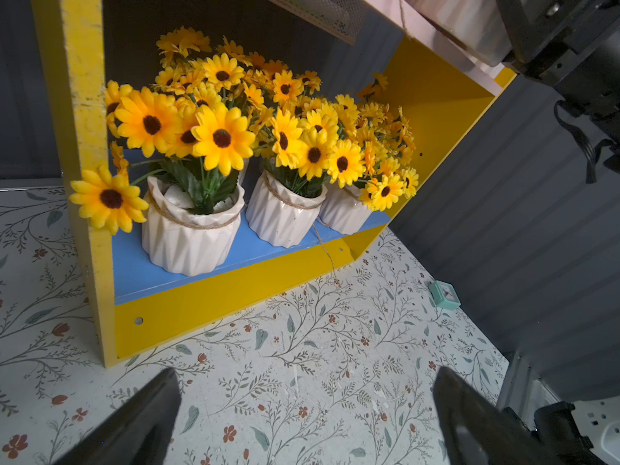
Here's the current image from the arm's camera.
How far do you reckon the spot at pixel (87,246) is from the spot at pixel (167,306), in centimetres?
20.1 cm
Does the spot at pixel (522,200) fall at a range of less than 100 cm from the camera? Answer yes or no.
yes
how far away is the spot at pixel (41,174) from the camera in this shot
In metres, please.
0.423 m
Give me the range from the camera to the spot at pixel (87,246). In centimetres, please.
18.5 cm
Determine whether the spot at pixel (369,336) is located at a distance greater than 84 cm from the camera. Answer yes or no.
no
